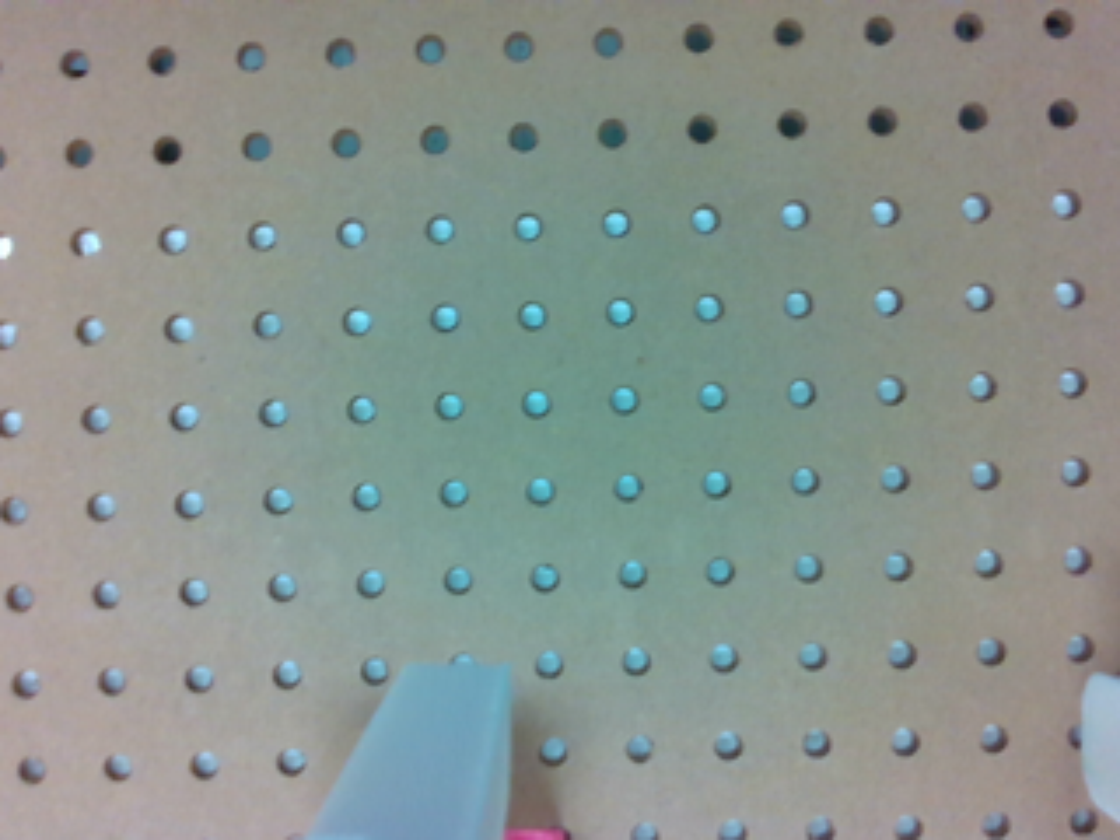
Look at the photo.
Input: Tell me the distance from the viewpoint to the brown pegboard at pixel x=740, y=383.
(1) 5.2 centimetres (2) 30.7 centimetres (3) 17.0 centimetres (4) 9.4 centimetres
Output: 2
